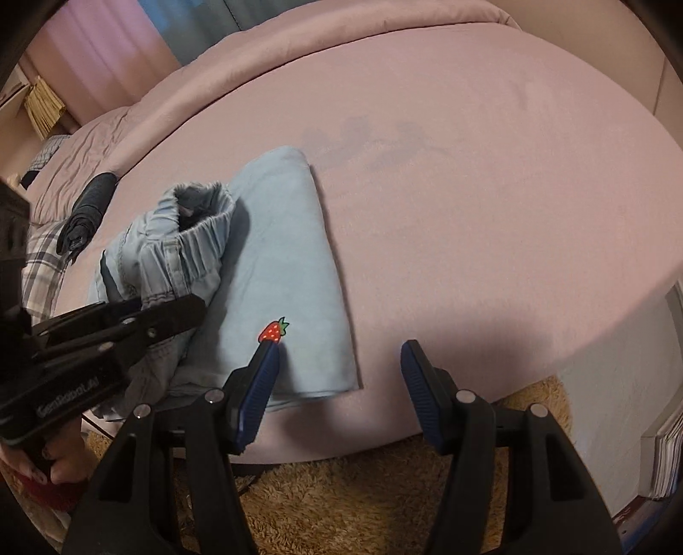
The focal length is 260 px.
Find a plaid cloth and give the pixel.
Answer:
(41, 256)

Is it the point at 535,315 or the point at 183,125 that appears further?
the point at 183,125

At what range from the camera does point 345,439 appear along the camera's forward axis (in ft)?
0.40

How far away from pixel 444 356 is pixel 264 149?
0.887 feet

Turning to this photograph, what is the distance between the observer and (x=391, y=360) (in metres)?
0.13

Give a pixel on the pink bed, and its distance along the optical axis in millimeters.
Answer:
(470,192), 155 millimeters

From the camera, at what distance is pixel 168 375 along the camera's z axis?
13.2cm

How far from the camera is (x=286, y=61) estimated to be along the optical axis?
445 millimetres

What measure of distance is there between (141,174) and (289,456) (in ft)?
2.07

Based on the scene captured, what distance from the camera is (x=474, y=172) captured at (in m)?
0.16

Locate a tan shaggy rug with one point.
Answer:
(342, 491)

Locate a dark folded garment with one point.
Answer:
[88,209]

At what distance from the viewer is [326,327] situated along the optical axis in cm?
13.0

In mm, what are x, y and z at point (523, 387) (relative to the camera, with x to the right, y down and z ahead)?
(94, 57, 105)

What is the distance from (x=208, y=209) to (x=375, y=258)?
11.9cm

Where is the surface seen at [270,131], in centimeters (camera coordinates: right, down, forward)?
(-8.9, -18.2, 27.7)

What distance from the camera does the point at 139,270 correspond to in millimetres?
118

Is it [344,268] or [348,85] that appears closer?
[344,268]

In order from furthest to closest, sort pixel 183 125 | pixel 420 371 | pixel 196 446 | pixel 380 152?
pixel 183 125
pixel 380 152
pixel 420 371
pixel 196 446

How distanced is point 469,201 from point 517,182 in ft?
0.14

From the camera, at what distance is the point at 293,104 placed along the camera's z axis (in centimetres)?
30.0
